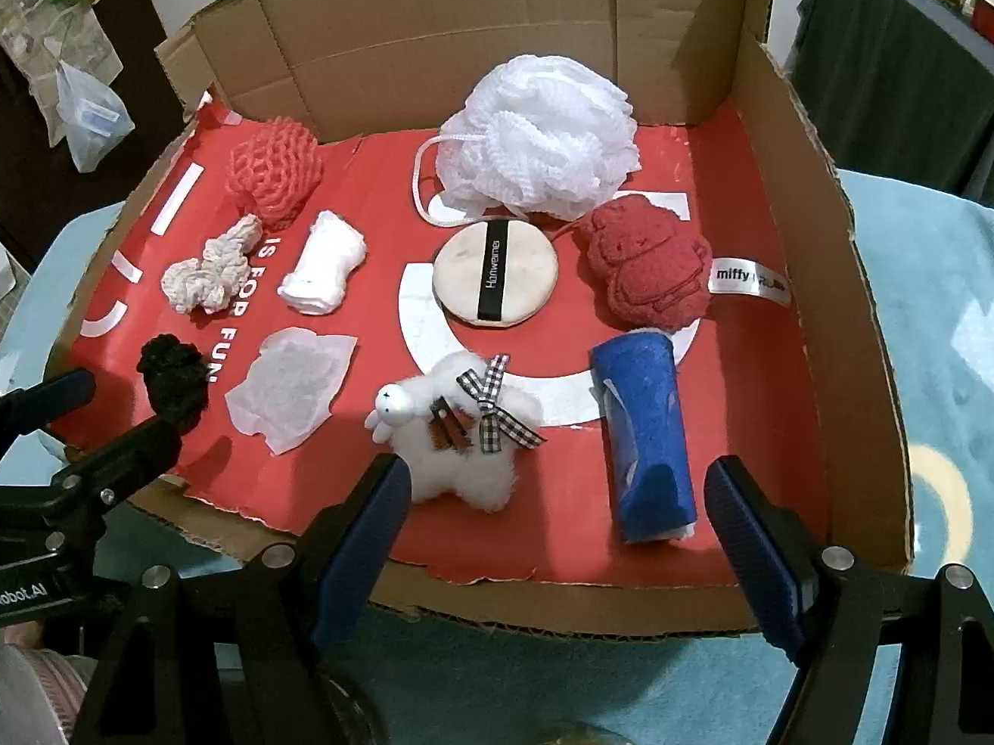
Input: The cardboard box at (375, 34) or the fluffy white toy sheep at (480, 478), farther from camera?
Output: It would be the cardboard box.
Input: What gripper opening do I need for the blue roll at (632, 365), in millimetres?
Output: Somewhere near 25 millimetres.
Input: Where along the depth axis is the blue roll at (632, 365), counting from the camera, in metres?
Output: The camera is 0.163 metres from the blue roll at (632, 365).
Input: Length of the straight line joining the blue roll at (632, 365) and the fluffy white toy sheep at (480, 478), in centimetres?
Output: Around 6.5 centimetres, point to point.
